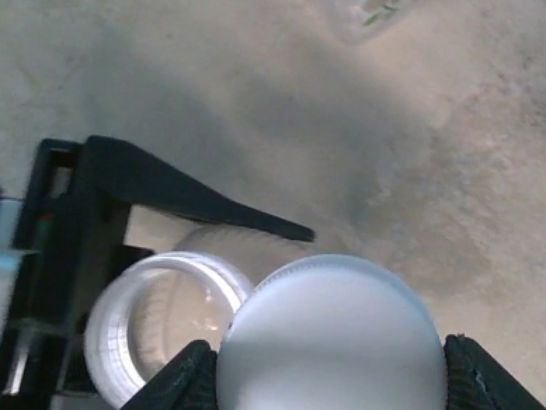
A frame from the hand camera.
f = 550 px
| the point at [494, 134] depth (metres) | 0.31 |
| distance camera to the point at [399, 93] (metres) | 0.33 |
| farther from lens, the point at [128, 51] or the white cap located at [329, 375] | point at [128, 51] |
| camera-to-point at [393, 355] distance (metres) | 0.09 |
| the point at [91, 31] depth value (metres) | 0.39 |
| the point at [30, 243] distance from viewpoint (metres) | 0.20 |
| the point at [202, 191] camera depth (metres) | 0.20 |
